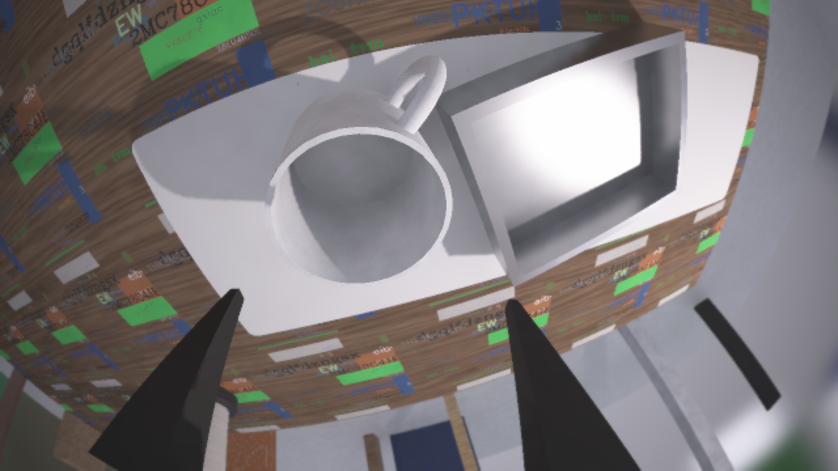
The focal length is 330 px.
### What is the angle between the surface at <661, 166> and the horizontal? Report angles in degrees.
90°.

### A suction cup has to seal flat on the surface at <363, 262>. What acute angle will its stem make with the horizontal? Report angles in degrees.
0°.

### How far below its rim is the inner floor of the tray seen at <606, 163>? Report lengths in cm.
3.5cm.

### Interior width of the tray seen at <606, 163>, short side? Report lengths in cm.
14.3cm.

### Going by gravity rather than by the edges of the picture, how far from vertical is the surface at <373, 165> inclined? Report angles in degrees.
90°.

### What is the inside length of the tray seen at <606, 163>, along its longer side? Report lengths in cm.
18.0cm.

